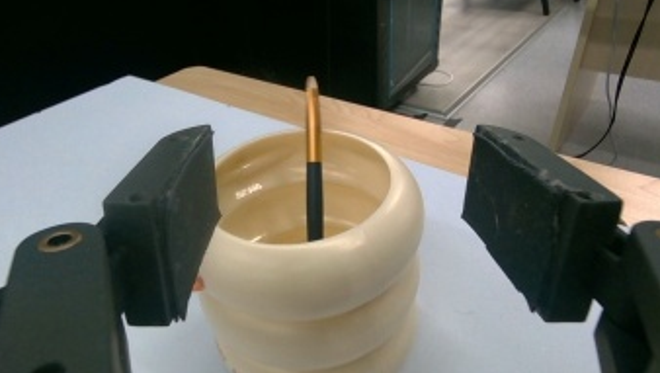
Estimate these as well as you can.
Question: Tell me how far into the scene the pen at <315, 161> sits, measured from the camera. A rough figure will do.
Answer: 0.19 metres.

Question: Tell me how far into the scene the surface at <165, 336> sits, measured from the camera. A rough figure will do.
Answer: 0.23 metres.

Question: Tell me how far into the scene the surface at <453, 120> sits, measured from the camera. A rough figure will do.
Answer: 1.80 metres.

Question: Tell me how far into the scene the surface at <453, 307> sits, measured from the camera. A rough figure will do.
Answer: 0.24 metres.

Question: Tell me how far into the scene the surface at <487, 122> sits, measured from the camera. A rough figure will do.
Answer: 1.76 metres.

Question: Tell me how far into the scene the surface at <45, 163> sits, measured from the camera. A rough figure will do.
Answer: 0.39 metres.

